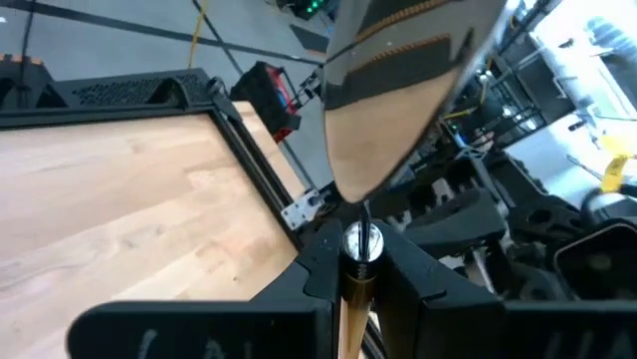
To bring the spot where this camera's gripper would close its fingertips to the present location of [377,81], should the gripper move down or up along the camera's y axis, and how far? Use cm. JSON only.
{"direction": "up", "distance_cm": 4.3}

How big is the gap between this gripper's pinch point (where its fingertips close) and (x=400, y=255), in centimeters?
3.4

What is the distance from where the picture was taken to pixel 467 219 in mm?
173

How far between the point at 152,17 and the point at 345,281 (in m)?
2.66

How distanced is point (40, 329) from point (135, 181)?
0.764 ft

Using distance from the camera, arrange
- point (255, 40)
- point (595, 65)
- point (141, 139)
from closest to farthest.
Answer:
point (141, 139) < point (255, 40) < point (595, 65)

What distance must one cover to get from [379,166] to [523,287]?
0.499 ft

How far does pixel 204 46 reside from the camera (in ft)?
8.18

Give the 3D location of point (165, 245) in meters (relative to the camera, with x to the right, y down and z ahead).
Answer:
(-0.241, 0.098, 0.498)

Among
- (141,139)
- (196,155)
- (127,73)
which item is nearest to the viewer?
(141,139)

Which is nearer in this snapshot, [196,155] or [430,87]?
[430,87]

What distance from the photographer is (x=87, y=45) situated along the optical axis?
1650mm

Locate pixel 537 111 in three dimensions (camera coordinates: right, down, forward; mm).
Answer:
(2931, -963, 4316)

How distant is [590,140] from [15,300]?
5.62m

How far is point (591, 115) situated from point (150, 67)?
5.09 metres

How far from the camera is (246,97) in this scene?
2.11 meters

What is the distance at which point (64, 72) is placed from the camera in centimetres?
147.6

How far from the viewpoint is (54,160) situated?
434mm

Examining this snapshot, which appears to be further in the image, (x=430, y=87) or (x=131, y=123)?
(x=131, y=123)

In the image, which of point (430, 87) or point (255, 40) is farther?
point (255, 40)

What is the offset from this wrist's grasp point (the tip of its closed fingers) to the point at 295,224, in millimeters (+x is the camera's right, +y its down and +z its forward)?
(-70, 78, 631)

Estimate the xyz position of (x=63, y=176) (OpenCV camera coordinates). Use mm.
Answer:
(-350, -9, 432)

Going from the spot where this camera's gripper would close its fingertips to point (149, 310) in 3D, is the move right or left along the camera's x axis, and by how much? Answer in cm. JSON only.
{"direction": "left", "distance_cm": 2.9}

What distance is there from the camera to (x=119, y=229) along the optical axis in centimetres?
45.5

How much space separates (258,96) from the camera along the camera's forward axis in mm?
2075

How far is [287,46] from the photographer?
3855mm

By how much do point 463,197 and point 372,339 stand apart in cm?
67.5
